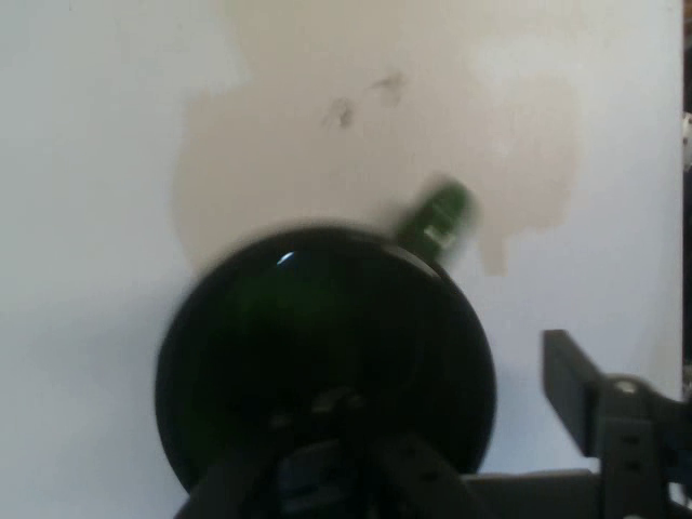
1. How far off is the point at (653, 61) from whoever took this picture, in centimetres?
~24.8 cm
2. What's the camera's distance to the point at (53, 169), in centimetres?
~25.7 cm
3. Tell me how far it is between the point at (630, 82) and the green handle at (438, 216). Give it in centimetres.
~8.7 cm
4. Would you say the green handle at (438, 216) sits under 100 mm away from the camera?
nope
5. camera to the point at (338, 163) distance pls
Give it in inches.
~10.0 in
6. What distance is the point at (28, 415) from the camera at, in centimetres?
~26.8 cm
